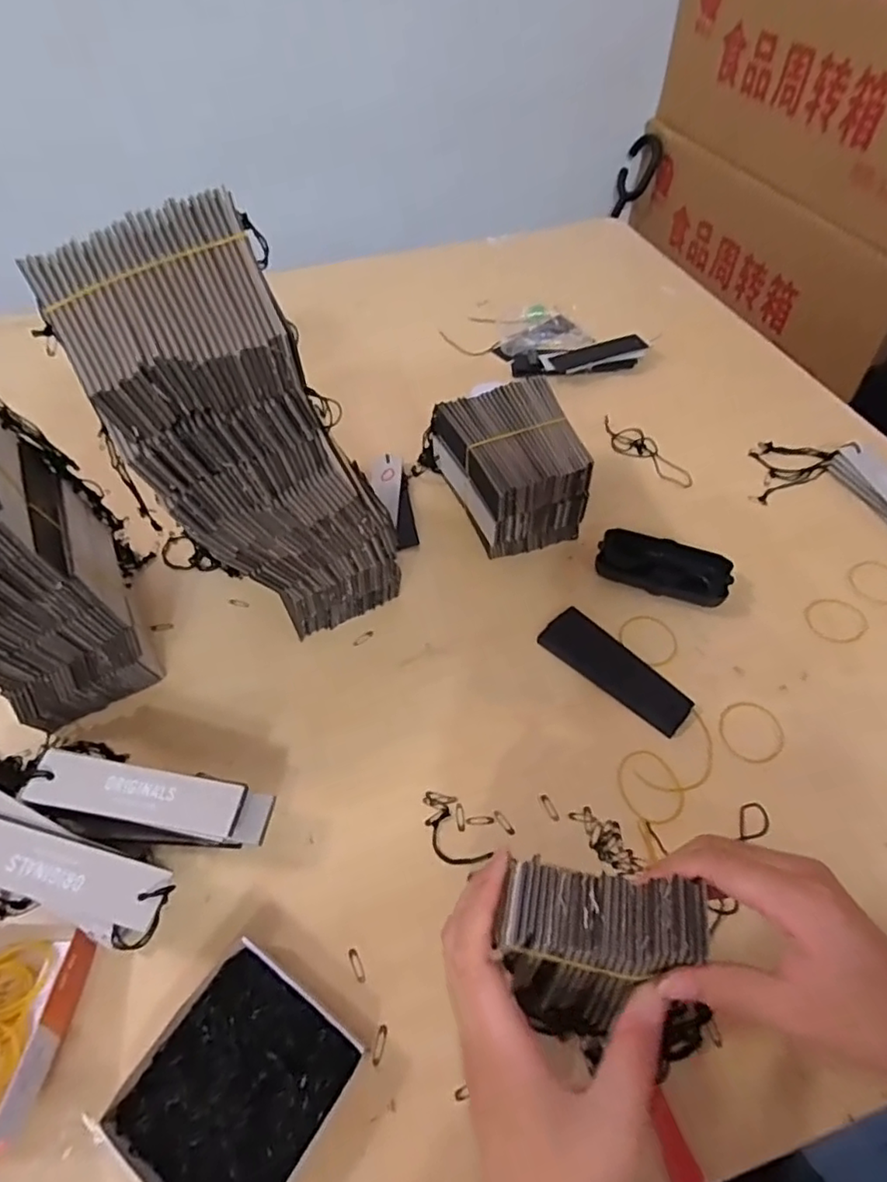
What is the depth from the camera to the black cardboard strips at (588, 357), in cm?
74.7
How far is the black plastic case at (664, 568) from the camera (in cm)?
53.5
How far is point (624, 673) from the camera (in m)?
0.483
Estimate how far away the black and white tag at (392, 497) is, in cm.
61.6
